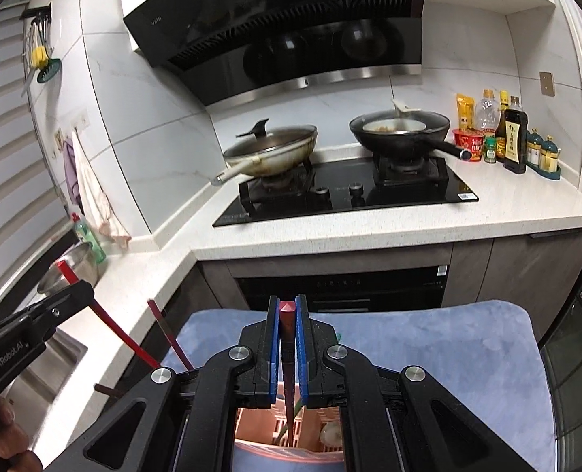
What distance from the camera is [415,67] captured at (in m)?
0.687

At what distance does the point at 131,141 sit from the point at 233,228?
0.424 metres

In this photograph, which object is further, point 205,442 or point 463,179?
point 463,179

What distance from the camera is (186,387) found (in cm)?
6.4

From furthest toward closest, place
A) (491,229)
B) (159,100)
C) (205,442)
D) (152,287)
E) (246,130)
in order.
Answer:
(246,130), (159,100), (152,287), (491,229), (205,442)

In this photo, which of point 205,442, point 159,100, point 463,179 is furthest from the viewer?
point 159,100

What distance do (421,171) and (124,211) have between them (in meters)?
0.929

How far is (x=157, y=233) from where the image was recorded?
2.285ft

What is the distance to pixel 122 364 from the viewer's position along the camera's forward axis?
381 mm

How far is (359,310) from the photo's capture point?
682 mm

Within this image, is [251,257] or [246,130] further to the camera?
[246,130]

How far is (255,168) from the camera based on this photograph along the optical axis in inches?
27.83

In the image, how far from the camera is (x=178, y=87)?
799 mm

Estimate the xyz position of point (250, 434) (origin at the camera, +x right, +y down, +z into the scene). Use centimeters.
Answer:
(-4.7, 23.0, 22.1)

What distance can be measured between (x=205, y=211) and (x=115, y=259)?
393 millimetres

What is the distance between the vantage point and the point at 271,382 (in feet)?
0.221

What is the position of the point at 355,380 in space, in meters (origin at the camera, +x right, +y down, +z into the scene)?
(0.019, 0.041, 0.062)

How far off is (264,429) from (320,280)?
43.9cm

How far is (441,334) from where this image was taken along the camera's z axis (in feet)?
1.085

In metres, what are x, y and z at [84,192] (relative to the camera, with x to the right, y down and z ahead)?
(-0.651, -0.143, 0.588)

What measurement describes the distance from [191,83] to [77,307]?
989 millimetres

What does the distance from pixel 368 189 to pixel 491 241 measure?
14.78 inches

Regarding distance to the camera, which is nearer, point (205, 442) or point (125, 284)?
point (205, 442)
